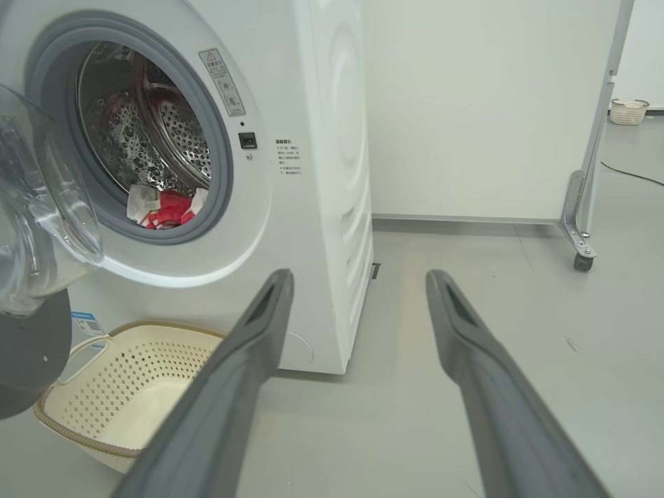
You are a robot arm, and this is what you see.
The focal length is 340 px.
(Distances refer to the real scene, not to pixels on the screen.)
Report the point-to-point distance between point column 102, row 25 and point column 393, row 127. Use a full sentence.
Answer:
The estimated distance from point column 393, row 127 to point column 102, row 25 is 0.673 m.
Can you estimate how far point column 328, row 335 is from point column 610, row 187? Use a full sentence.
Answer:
The distance of point column 610, row 187 from point column 328, row 335 is about 1.317 m.
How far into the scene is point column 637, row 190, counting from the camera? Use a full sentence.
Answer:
Looking through the camera, point column 637, row 190 is about 1.190 m away.
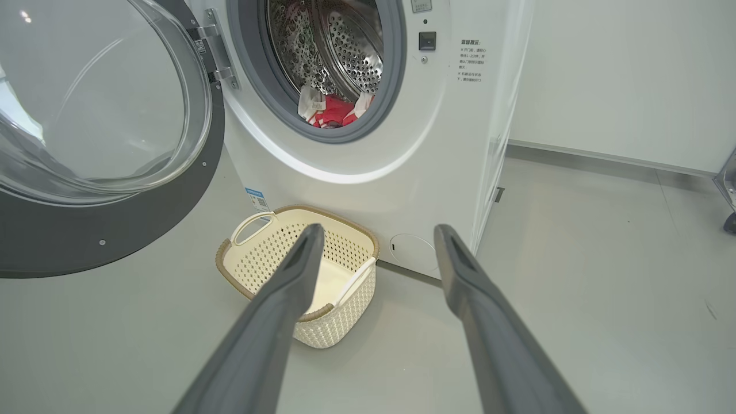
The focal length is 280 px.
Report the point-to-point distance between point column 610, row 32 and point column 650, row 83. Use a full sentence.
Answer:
The estimated distance from point column 650, row 83 to point column 610, row 32 is 0.158 m.
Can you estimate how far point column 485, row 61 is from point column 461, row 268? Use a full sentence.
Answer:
The distance of point column 461, row 268 from point column 485, row 61 is about 0.296 m.
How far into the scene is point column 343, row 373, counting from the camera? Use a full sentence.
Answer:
Looking through the camera, point column 343, row 373 is about 0.451 m away.
